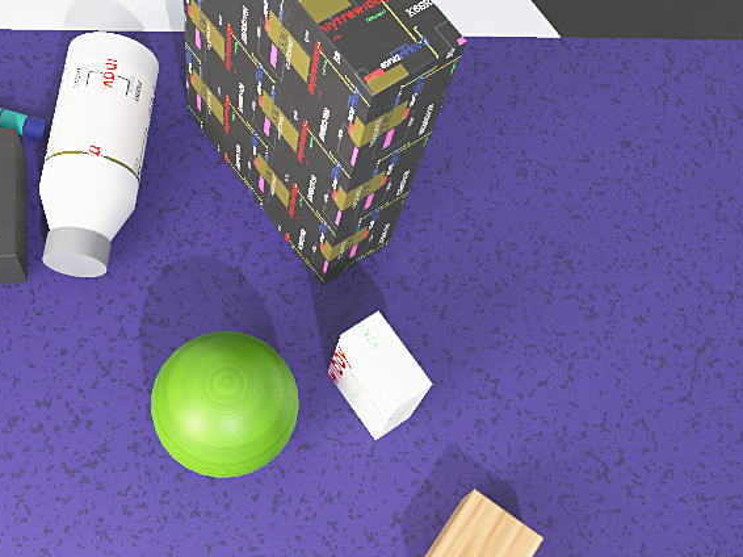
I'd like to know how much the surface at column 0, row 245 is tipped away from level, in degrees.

0

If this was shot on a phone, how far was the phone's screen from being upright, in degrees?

66

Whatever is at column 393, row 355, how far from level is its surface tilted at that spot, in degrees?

0

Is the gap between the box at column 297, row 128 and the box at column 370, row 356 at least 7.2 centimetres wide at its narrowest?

No.

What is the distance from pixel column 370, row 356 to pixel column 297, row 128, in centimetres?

10.6

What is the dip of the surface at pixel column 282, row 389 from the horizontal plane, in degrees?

50

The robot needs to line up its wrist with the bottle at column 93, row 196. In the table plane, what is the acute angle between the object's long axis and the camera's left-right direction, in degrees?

86

